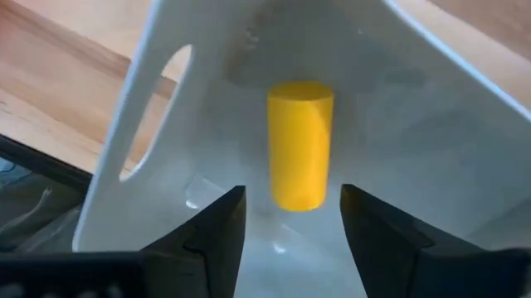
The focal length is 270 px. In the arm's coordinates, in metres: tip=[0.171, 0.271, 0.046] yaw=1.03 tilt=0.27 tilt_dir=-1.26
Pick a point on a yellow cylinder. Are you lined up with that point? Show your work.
Yellow cylinder: at (299, 145)
Going straight down, the gripper lands at: (302, 162)
Gap right in the image ≈ -0.002 m
Gap up in the image ≈ 0.008 m
Image right, in the arm's axes = (cos(yaw), sin(yaw)) = (cos(1.03), sin(1.03)) = (0.515, 0.857)
Image up, in the arm's axes = (-sin(yaw), cos(yaw)) = (-0.857, 0.515)
Move = gap right × image right + gap up × image up = -0.002 × (0.515, 0.857) + 0.008 × (-0.857, 0.515) = (-0.008, 0.002) m
Target = tip + move = (0.171, 0.271) + (-0.008, 0.002) = (0.163, 0.273) m
Distance to move = √((-0.008)² + 0.002²) = 0.008 m
Lined up (within 0.02 m)? 0.008 < 0.02, so yes
